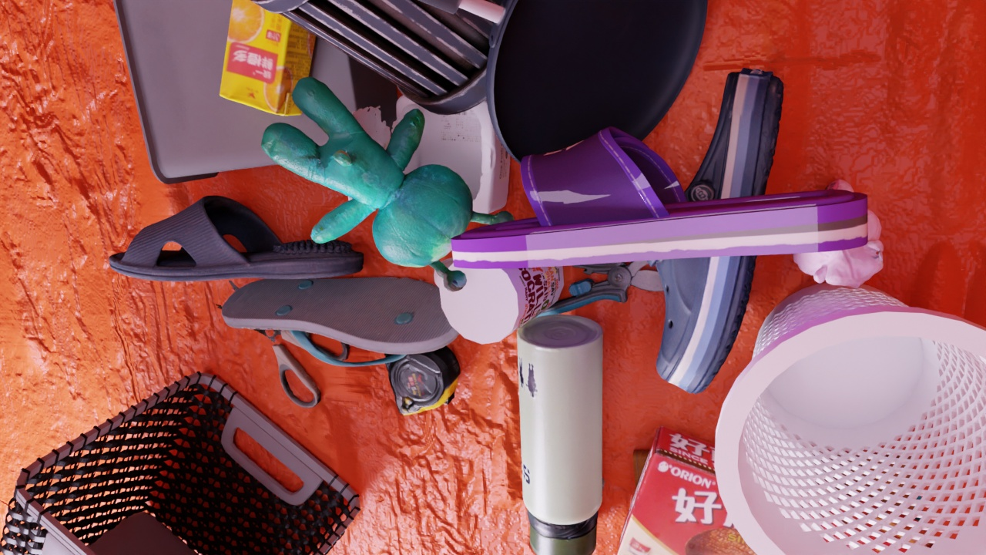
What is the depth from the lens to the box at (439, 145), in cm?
60.2
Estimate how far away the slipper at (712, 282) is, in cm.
56.4
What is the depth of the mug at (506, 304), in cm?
62.0
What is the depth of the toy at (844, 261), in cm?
53.3
